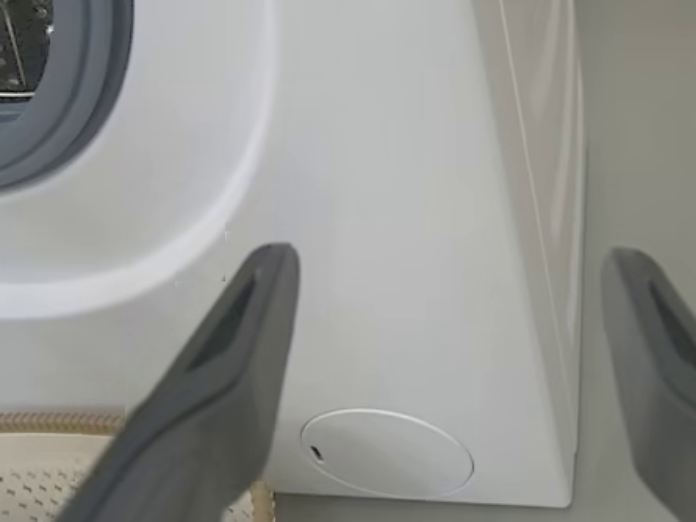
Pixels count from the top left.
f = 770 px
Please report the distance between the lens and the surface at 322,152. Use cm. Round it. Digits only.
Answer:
31
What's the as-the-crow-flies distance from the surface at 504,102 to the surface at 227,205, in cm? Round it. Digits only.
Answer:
14
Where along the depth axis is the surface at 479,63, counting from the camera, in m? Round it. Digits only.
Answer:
0.26
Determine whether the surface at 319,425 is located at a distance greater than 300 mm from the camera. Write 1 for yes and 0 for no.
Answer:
1
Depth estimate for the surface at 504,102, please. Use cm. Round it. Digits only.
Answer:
29
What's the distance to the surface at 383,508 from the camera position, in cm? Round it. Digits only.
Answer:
54
